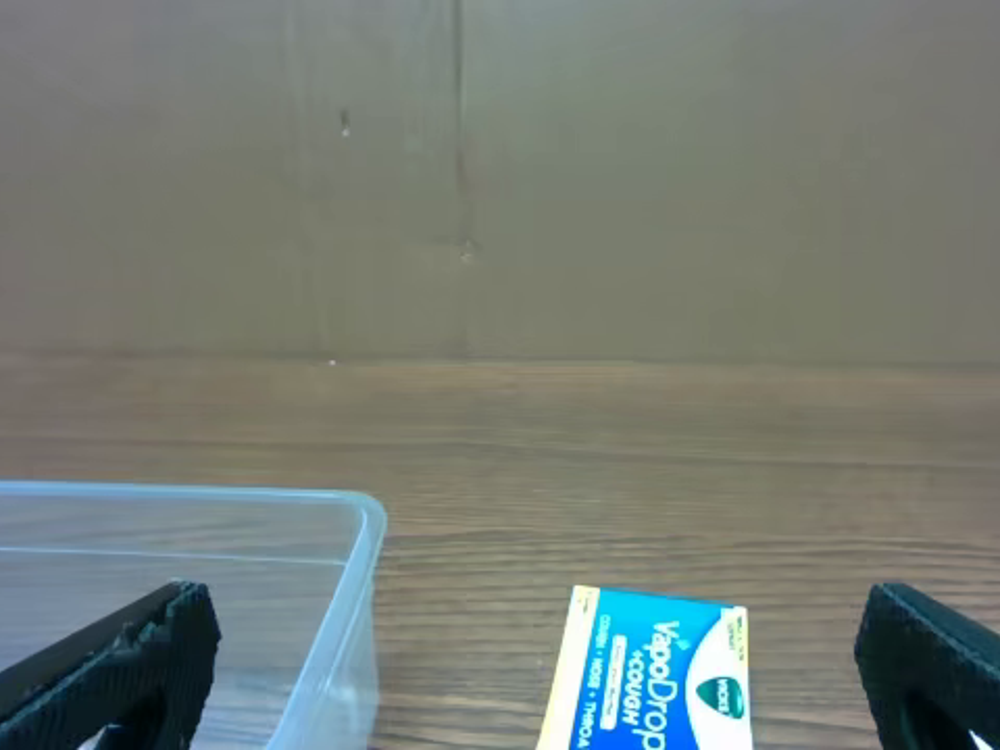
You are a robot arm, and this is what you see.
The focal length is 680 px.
Q: How far off is the container at (7, 561) from whoever took this picture (centimeters)? A rough figure will do. Just the number.
A: 30
Q: The container at (7, 561) sideways from the fingers: how far (centimeters)? A rough figure will do.
A: left: 24
